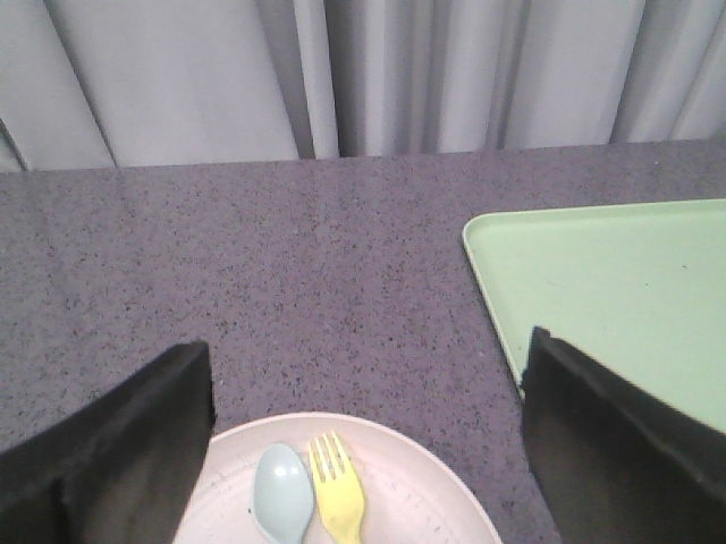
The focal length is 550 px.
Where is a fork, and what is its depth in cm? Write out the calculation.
Location: (338, 492)
Edge pixels: (316, 495), (360, 484)
Apparent size = sqrt((360 - 316)^2 + (495 - 484)^2) = 45 px
Physical size: about 2.5 cm
Depth = focal length * physical size / apparent size = 550 * 2.5 / 45 = 30.6 cm
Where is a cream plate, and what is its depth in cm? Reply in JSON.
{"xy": [420, 503], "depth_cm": 30.4}
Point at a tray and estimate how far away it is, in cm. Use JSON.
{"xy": [624, 282], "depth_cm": 43.9}
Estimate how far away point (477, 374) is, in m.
0.377
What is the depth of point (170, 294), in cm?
44.4
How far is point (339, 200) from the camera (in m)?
0.548
